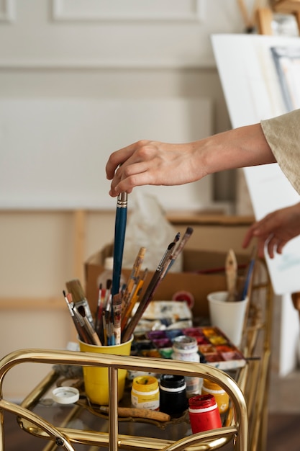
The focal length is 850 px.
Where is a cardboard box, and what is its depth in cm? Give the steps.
Location: (174, 279)
Edges: (85, 277), (242, 276)
Size in pixels = sqrt((242 - 85)**2 + (277 - 276)**2) = 157 px
Actual size ~ 29.1 cm
Depth = focal length * actual size / size in pixels = 850 * 29.1 / 157 = 157.5 cm
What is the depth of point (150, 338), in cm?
137.1
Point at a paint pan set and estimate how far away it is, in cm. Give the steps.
Location: (205, 342)
Edges: (134, 339), (242, 355)
Size in pixels = sqrt((242 - 134)**2 + (355 - 339)**2) = 109 px
Actual size ~ 17.4 cm
Depth = focal length * actual size / size in pixels = 850 * 17.4 / 109 = 135.7 cm
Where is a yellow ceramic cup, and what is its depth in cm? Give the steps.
Location: (102, 373)
Edges: (96, 403), (109, 346)
Size in pixels = sqrt((109 - 96)**2 + (403 - 346)**2) = 58 px
Actual size ~ 8.4 cm
Depth = focal length * actual size / size in pixels = 850 * 8.4 / 58 = 123.1 cm
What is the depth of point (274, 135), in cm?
112.9
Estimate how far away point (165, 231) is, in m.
1.813
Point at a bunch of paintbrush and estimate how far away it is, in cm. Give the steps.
Location: (156, 280)
Edges: (123, 341), (188, 227)
Size in pixels = sqrt((188 - 123)**2 + (341 - 227)**2) = 131 px
Actual size ~ 19.0 cm
Depth = focal length * actual size / size in pixels = 850 * 19.0 / 131 = 123.3 cm
